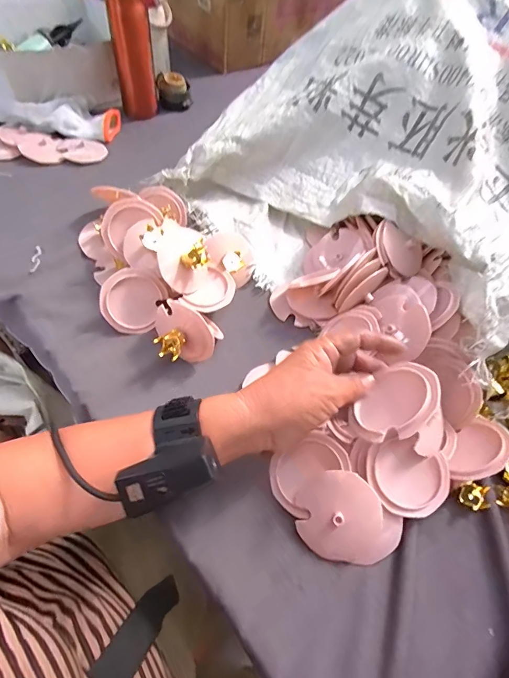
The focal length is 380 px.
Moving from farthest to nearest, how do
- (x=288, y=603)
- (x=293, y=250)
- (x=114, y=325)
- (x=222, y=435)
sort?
(x=293, y=250), (x=114, y=325), (x=288, y=603), (x=222, y=435)

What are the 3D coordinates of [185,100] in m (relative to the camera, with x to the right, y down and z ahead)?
(-0.142, -0.488, 0.779)

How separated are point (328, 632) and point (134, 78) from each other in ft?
2.88

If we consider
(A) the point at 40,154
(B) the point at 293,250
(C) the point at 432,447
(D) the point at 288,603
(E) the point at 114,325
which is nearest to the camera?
(D) the point at 288,603

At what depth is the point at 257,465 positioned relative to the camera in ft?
1.20

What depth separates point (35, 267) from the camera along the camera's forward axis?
50.7cm

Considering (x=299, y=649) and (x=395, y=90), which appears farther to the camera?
(x=395, y=90)

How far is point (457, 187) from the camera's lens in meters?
0.48

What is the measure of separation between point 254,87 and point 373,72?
0.616 feet

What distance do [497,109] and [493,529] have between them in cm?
56.4

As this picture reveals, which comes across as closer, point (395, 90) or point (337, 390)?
point (337, 390)

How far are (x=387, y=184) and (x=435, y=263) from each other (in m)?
0.12

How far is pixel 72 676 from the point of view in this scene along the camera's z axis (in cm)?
22.7

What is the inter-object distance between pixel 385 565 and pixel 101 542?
30.0 cm

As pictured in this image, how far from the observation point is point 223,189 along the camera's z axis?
1.982ft

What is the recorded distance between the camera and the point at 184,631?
0.43 m

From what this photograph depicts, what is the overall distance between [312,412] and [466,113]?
1.603ft

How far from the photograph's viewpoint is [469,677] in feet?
0.97

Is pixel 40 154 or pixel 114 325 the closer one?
pixel 114 325

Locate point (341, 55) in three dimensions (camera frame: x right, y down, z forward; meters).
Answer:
(0.138, -0.453, 0.608)

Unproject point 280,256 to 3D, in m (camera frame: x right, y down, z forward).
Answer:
(0.038, -0.121, 0.554)

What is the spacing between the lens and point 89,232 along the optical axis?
1.803 feet

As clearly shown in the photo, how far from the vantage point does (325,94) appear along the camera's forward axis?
0.57 metres
